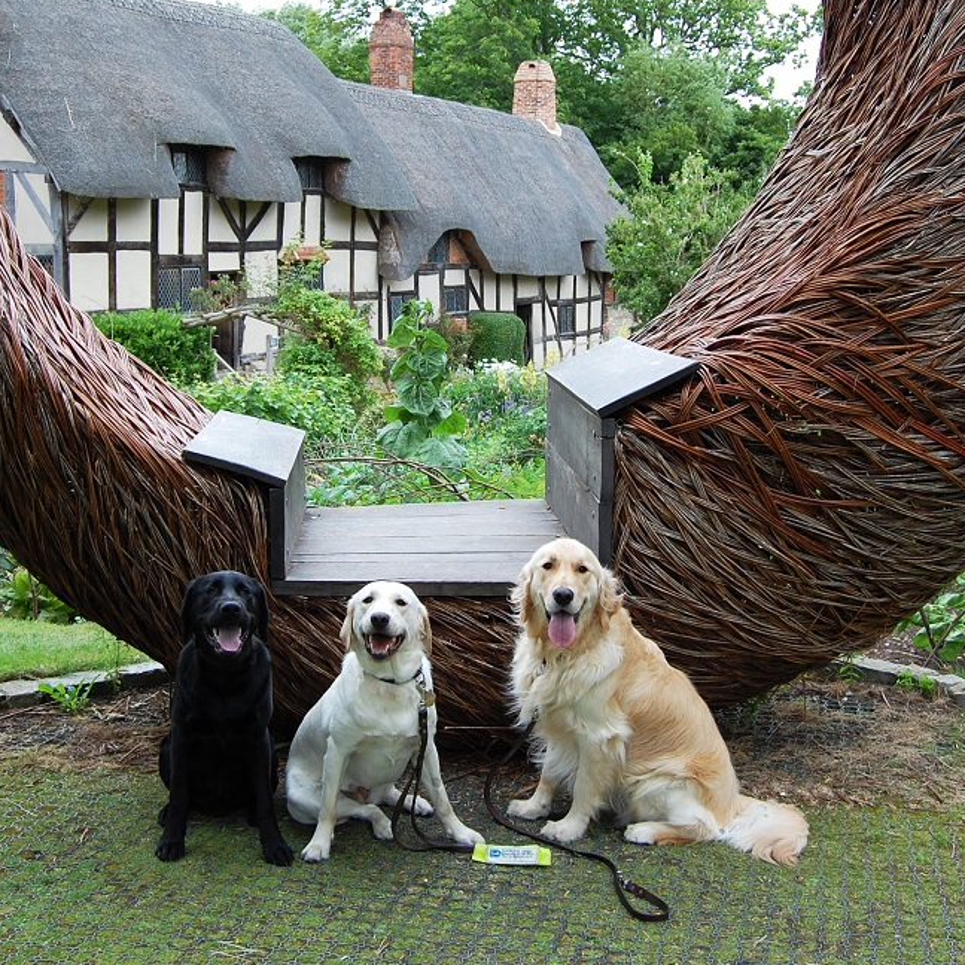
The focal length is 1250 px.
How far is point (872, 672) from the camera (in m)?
4.863
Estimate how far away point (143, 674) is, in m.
4.684
